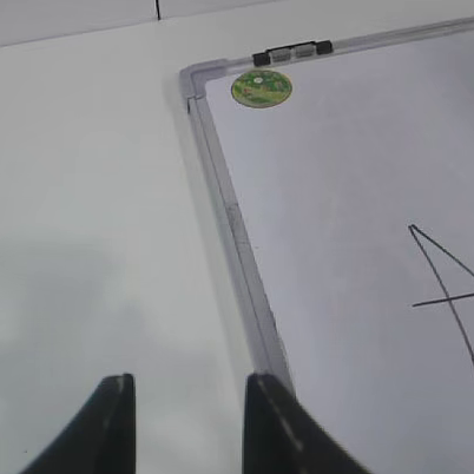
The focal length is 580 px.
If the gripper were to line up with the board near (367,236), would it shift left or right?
Right.

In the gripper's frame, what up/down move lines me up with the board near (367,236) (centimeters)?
Down 6.3 centimeters.

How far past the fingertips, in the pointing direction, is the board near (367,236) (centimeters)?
32.1 centimeters.

